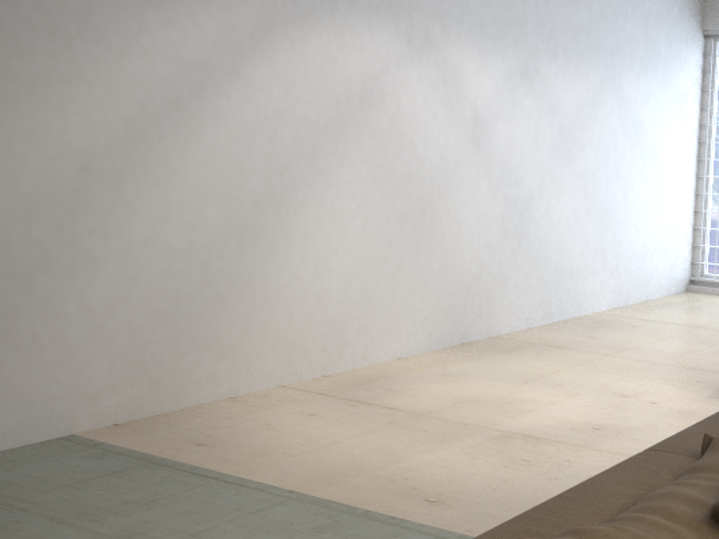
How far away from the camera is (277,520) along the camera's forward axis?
3.61 meters

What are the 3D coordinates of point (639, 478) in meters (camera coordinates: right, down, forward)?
(0.44, 0.32, 1.88)

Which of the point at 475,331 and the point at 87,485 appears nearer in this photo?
the point at 87,485

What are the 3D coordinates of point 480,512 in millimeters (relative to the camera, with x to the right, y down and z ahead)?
(373, 735, 3742)

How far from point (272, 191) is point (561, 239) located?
114 inches

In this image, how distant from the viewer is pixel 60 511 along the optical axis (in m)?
3.63

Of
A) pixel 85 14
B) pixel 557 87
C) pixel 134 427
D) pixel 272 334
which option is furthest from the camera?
pixel 557 87

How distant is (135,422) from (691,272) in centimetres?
604

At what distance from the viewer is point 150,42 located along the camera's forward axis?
14.8ft

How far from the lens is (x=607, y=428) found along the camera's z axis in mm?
4853

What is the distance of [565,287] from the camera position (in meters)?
7.67

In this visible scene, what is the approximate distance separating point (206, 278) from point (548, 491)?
1.69m

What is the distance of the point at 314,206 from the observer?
544 cm

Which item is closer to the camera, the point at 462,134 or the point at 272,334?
the point at 272,334

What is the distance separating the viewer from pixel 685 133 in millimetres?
9191

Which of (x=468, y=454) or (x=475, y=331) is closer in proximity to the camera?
(x=468, y=454)

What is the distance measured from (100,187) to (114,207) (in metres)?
0.10

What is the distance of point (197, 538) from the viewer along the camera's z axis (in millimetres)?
3445

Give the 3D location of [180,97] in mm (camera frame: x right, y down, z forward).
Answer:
(-693, -667, 4675)

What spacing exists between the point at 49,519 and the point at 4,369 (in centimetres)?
79

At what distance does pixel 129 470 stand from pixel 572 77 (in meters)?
4.39

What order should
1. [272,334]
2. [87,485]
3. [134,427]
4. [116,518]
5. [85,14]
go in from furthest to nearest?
1. [272,334]
2. [134,427]
3. [85,14]
4. [87,485]
5. [116,518]

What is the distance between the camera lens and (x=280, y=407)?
16.4 feet
